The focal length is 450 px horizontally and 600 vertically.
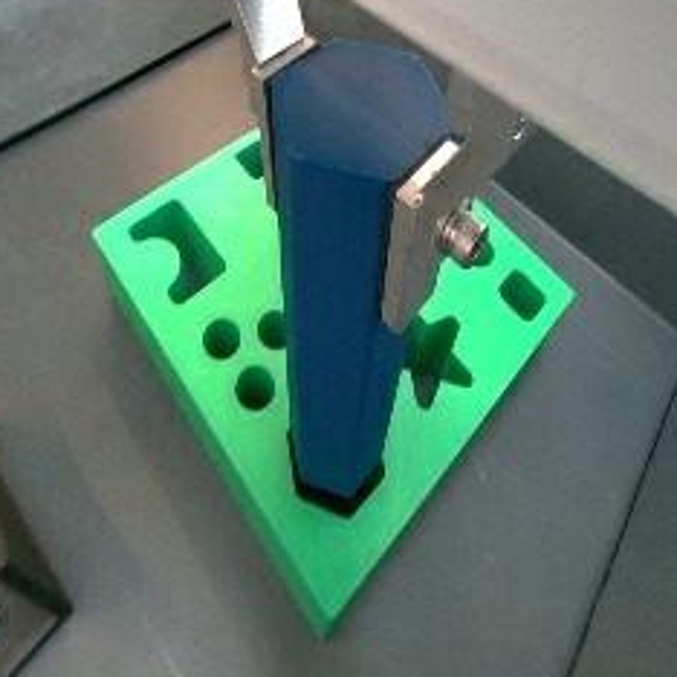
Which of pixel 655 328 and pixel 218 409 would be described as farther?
pixel 655 328

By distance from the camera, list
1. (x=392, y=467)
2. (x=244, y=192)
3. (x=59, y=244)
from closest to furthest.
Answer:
(x=392, y=467)
(x=244, y=192)
(x=59, y=244)

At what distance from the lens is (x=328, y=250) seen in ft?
0.426

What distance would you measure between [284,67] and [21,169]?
343 mm

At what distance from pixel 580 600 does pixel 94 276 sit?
36.4 centimetres

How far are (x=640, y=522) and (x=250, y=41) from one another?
306mm

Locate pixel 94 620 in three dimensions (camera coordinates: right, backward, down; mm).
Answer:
(-130, -237, 113)

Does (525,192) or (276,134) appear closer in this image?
(276,134)

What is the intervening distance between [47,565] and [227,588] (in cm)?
9.6

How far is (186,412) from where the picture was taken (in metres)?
0.280

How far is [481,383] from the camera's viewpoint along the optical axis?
27.0cm

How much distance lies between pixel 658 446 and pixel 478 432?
0.418 ft

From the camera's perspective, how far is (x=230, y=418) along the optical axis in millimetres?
241

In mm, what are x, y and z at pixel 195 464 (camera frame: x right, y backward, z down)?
(-89, -279, 59)

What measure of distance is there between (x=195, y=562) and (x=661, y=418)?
0.334 metres

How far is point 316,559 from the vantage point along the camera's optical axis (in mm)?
216

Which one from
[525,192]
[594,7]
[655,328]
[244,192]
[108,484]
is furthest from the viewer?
[525,192]

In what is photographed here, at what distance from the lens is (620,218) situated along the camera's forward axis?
374 millimetres

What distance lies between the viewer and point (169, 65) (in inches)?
17.69

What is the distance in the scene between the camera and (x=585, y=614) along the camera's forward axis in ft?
0.888

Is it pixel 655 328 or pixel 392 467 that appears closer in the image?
pixel 392 467

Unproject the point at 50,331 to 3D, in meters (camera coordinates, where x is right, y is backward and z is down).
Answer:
(-0.200, -0.306, -0.004)

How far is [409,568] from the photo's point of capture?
26.9 cm
